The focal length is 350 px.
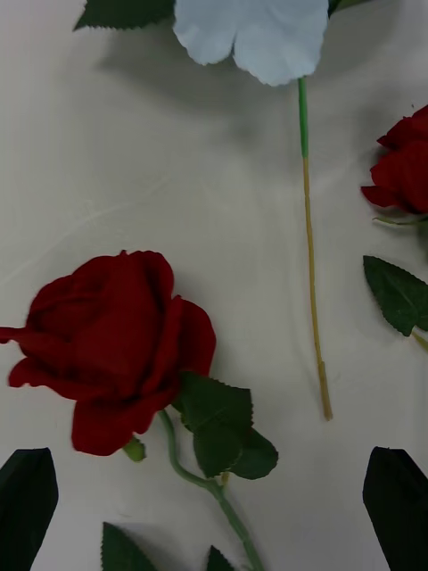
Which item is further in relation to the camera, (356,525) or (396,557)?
(356,525)

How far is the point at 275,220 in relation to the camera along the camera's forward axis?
0.697ft

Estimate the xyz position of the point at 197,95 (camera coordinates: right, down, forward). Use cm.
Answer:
(-0.9, -11.3, 20.7)

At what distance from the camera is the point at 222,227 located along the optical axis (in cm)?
20.7

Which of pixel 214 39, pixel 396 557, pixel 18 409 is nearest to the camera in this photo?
pixel 396 557

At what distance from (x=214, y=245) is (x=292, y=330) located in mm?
70

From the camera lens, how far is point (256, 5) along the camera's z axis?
0.445 ft

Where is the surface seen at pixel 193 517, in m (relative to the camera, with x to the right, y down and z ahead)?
(-0.011, 0.134, 0.200)

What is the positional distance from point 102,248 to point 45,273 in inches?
1.34

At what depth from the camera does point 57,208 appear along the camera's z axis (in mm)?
193

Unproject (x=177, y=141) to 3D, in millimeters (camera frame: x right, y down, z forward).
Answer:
(-20, -85, 204)

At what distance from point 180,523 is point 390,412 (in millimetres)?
145

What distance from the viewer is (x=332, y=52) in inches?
8.71

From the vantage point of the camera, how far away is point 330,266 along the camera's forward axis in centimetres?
21.7

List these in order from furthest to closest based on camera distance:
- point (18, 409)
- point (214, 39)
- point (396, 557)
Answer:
point (18, 409), point (214, 39), point (396, 557)

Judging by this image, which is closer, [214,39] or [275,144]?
[214,39]

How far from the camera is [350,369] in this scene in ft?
0.71

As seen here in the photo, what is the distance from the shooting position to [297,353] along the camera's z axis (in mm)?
212

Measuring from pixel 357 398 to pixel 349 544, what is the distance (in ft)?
0.30

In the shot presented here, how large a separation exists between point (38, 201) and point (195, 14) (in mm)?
121

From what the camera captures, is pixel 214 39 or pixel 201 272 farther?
pixel 201 272

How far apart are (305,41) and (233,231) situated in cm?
9.9

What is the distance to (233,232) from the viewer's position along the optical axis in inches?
8.20
